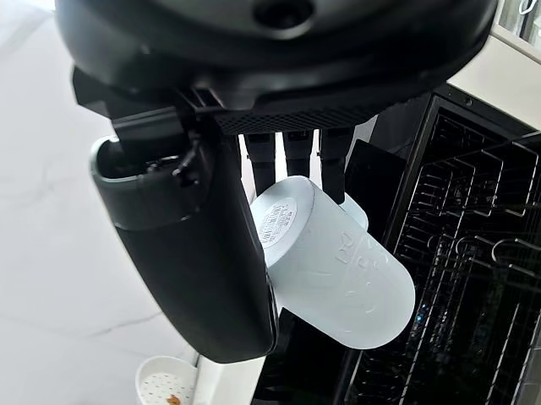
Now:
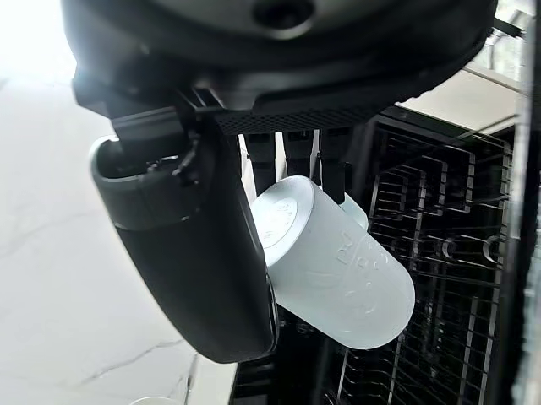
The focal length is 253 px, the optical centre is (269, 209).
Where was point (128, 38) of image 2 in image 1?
on the gripper
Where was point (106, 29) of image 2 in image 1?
on the gripper
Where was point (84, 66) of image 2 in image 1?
on the gripper
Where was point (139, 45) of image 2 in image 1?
on the gripper
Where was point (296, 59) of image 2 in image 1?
on the gripper
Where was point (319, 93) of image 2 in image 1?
on the gripper
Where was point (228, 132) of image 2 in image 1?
on the gripper
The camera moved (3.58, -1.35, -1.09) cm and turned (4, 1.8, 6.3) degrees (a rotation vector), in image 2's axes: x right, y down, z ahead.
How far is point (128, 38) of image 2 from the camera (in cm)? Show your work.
Match in image 1: it moves with the camera, so can't triangulate
Depth by eye ≈ 4.0 cm
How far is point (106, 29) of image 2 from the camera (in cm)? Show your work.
Match in image 1: it moves with the camera, so can't triangulate
Depth by eye ≈ 3.9 cm
